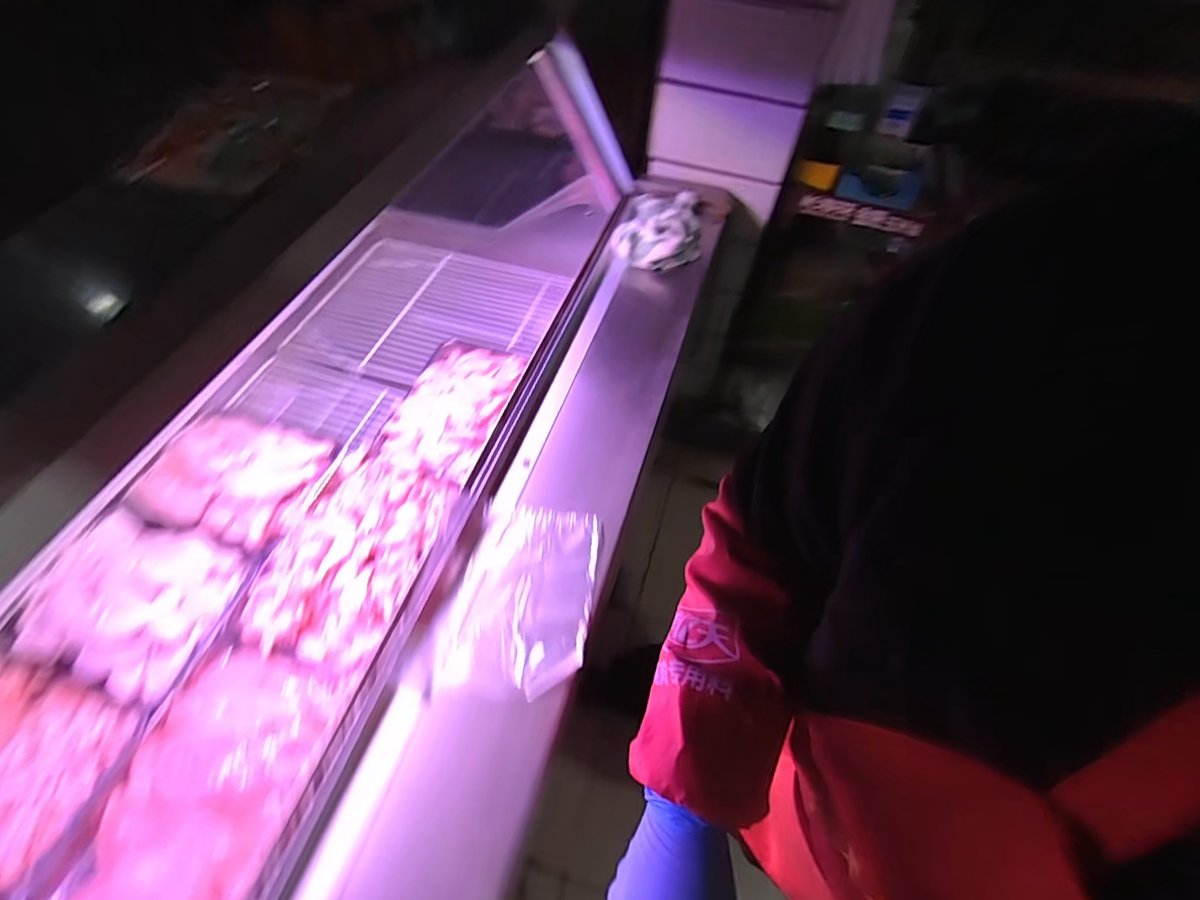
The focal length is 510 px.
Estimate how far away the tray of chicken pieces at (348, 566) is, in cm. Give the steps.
Opposite edges: (398, 464), (292, 657)
Physical span ~ 37.4 cm
Apparent span = sqrt((398 - 292)**2 + (657 - 464)**2) = 220 px
Distance from the camera = focal length * physical span / apparent span = 510 * 37.4 / 220 = 86.7 cm
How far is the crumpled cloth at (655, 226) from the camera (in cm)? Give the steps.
Opposite edges: (611, 236), (701, 236)
Physical span ~ 18.1 cm
Apparent span = 701 - 611 = 90 px
Distance from the camera = focal length * physical span / apparent span = 510 * 18.1 / 90 = 102.6 cm
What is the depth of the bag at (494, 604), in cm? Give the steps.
Opposite edges: (587, 513), (476, 693)
Physical span ~ 26.1 cm
Apparent span = sqrt((587 - 476)**2 + (693 - 513)**2) = 211 px
Distance from the camera = focal length * physical span / apparent span = 510 * 26.1 / 211 = 63.1 cm
